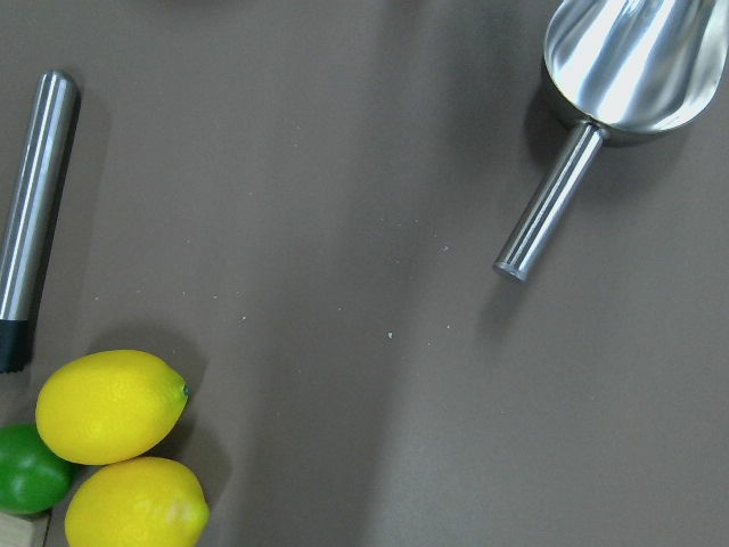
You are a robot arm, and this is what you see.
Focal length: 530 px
(1) distance camera the spot at pixel (701, 374)
(in cm)
Solution: 31.3
(2) How far from the camera would you say the spot at pixel (120, 437) is? (in cm)
Solution: 30.4
(3) For this image, is the spot at pixel (455, 326) less than 20 centimetres away from the camera? Write 1 for yes and 0 for no.
Solution: 0
(4) does the spot at pixel (685, 194) sit further than 63 centimetres away from the lens
Write 1 for yes and 0 for no.
Solution: 0
(5) Give me the depth of the spot at pixel (398, 263). (in cm)
Solution: 33.9
(6) How far back from the lens is the spot at pixel (369, 398)? (in cm)
Solution: 33.8
